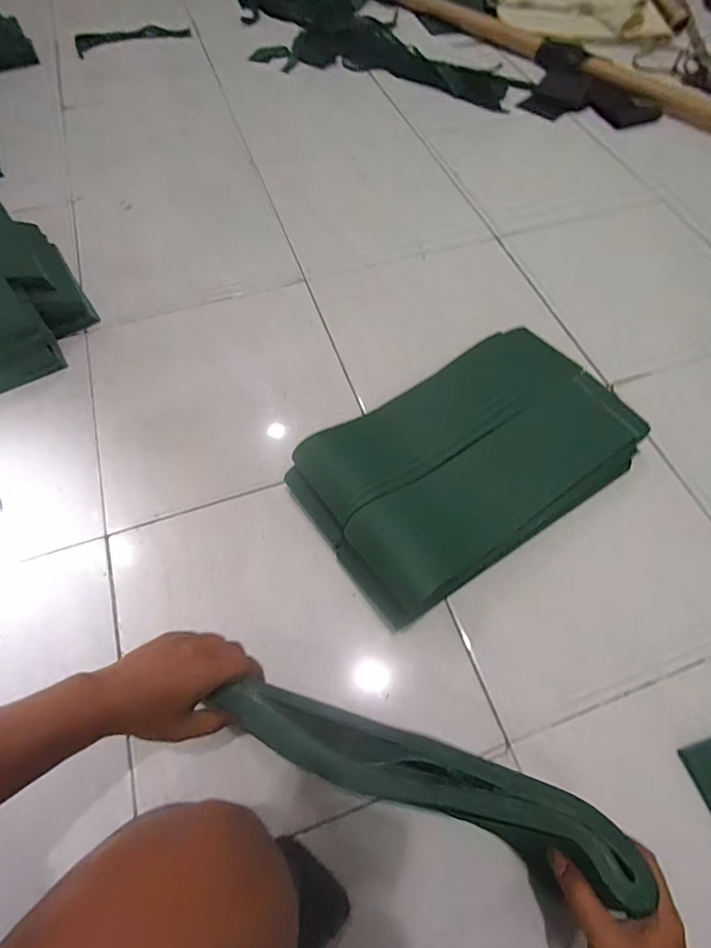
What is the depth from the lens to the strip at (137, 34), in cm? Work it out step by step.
Edges: (75, 49), (189, 28)
True span parallel to the image plane ≈ 33.2 cm
Apparent span = √((189 - 75)² + (49 - 28)²) = 116 px
Focal length ≈ 460 px
Distance = focal length × true span / apparent span = 460 × 33.2 / 116 = 131.7 cm
